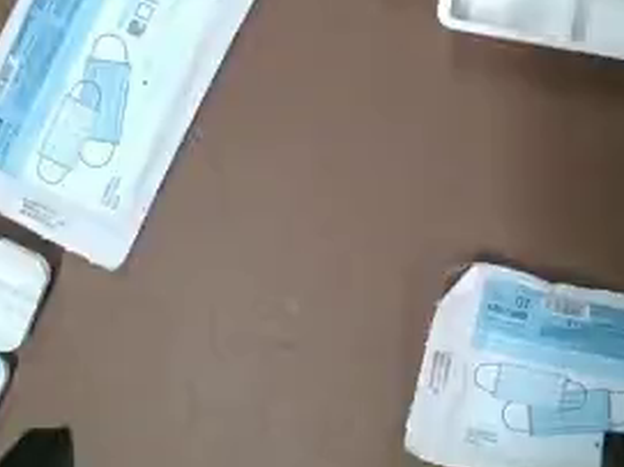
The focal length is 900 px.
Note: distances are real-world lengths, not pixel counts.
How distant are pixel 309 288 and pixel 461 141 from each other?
0.148 m

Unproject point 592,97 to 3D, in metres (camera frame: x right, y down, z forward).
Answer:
(0.194, -0.094, 0.598)

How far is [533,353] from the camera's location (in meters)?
0.608

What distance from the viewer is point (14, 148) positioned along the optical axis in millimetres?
638

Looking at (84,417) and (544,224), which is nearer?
(544,224)

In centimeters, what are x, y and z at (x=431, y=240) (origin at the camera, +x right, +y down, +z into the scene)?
(8.4, 0.4, 62.2)

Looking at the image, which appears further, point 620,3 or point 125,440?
point 125,440

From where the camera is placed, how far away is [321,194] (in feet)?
2.056

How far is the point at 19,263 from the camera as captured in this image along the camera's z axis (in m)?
0.643

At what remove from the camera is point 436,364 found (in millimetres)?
622

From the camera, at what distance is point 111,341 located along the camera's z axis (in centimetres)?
65.6

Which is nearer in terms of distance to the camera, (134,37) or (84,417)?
(134,37)

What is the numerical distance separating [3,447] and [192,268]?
0.190 m

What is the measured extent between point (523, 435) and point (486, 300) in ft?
0.322

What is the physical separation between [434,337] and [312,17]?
0.237 metres

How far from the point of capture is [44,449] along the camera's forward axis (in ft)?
0.449

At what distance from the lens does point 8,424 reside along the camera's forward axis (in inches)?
26.45

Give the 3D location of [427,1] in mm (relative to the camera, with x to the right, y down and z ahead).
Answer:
(80, -161, 603)

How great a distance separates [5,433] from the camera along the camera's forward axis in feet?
2.208

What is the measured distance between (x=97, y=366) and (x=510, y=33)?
1.215ft

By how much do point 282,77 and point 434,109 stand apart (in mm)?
108
